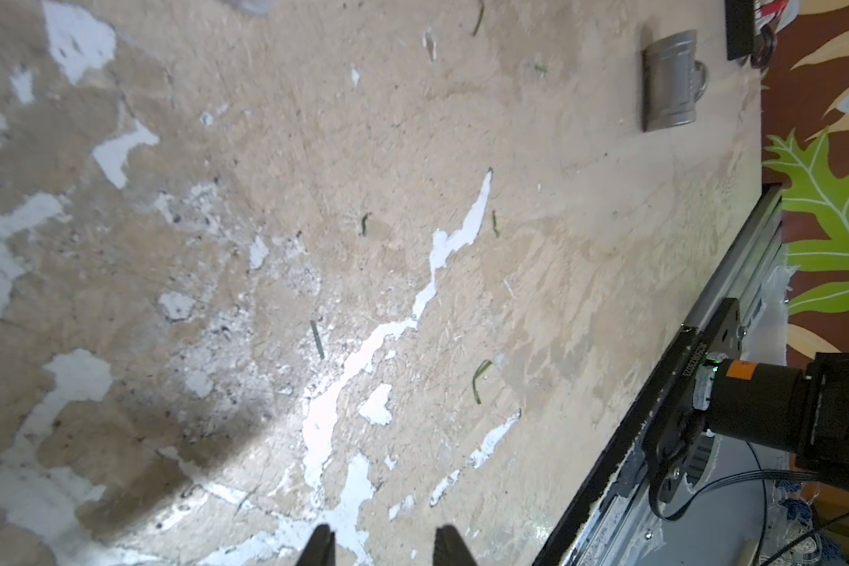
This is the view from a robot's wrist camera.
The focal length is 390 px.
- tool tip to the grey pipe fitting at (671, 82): 11 inches
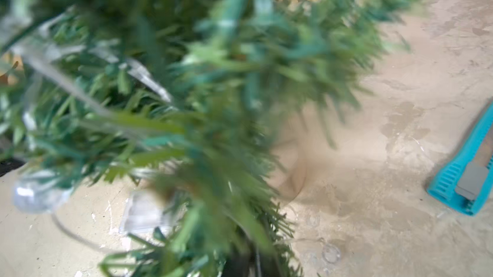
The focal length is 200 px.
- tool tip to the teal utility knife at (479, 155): 10 inches
